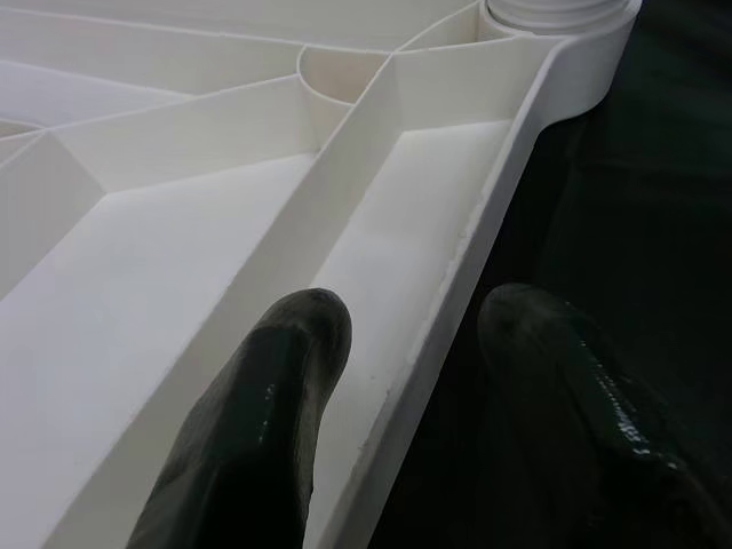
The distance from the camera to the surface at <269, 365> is 65 mm.
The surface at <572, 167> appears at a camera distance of 186 mm.
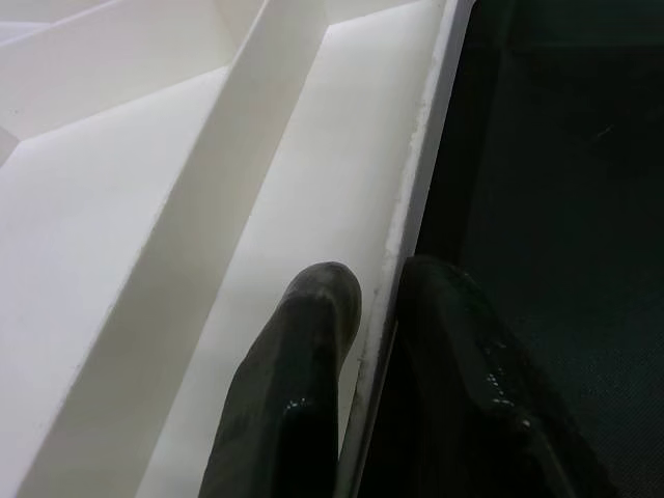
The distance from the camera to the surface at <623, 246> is 116 mm.
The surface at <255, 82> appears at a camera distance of 170 mm.
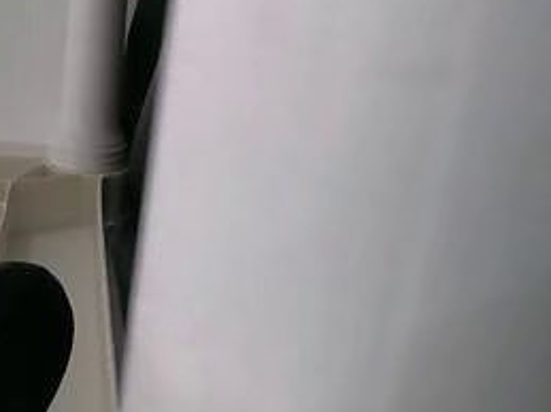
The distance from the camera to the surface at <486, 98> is 66 mm.
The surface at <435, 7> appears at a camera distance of 66 mm.
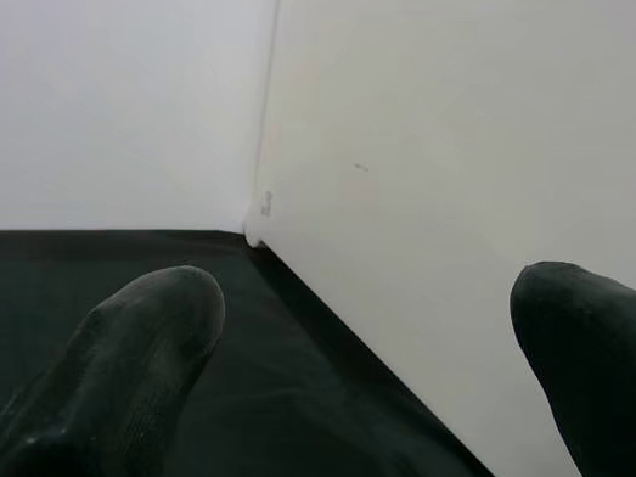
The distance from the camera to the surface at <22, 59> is 424 mm.
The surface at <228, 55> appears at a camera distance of 487 mm.
